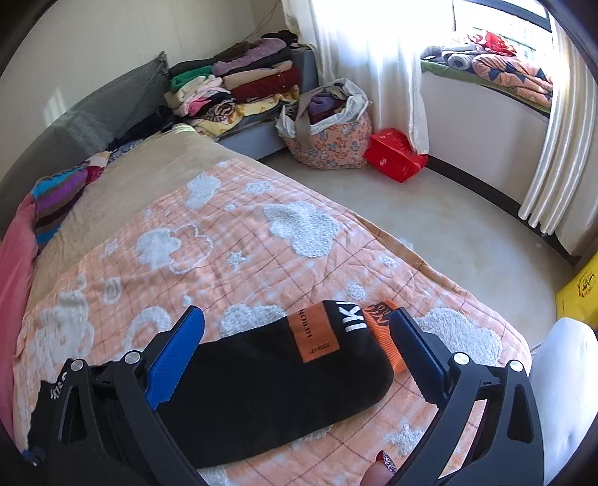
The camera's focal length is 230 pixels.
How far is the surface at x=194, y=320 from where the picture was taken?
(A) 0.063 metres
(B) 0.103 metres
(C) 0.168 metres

(B) 0.103 metres

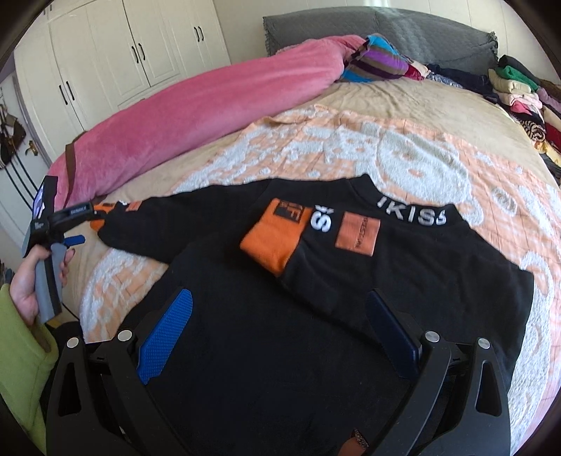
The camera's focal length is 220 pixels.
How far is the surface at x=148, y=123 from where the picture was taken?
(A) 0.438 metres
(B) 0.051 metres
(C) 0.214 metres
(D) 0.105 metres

(A) 0.438 metres

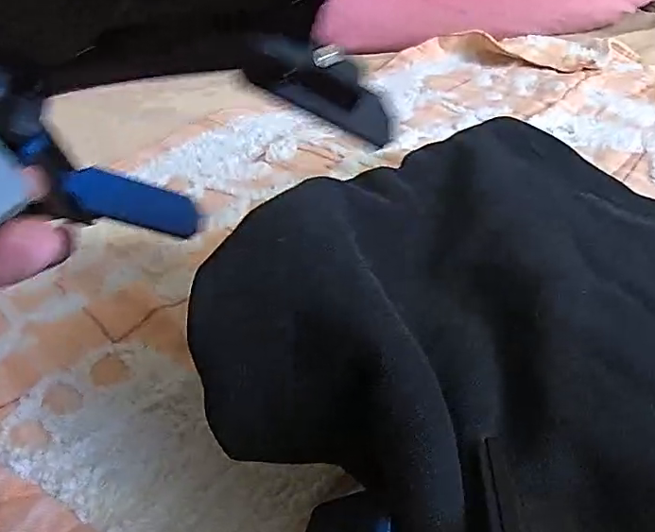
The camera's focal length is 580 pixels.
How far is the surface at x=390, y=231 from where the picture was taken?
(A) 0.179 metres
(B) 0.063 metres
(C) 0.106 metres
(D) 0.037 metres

(A) 0.179 metres

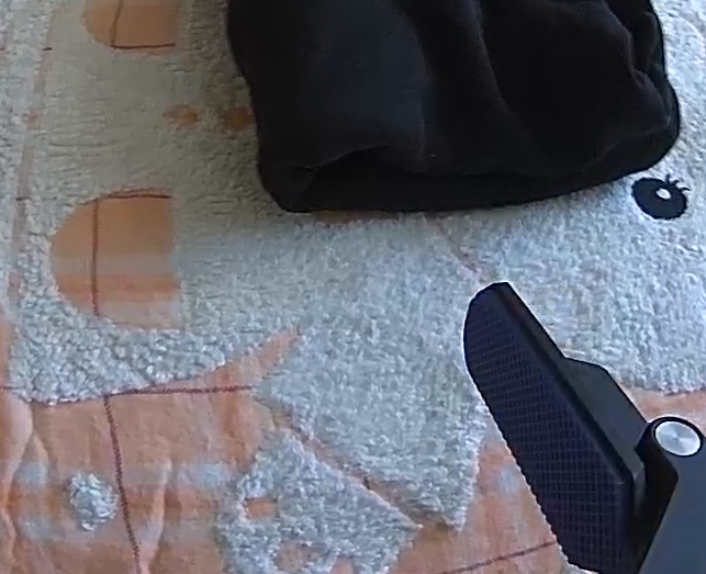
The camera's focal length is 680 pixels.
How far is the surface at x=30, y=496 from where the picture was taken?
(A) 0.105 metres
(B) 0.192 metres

(B) 0.192 metres

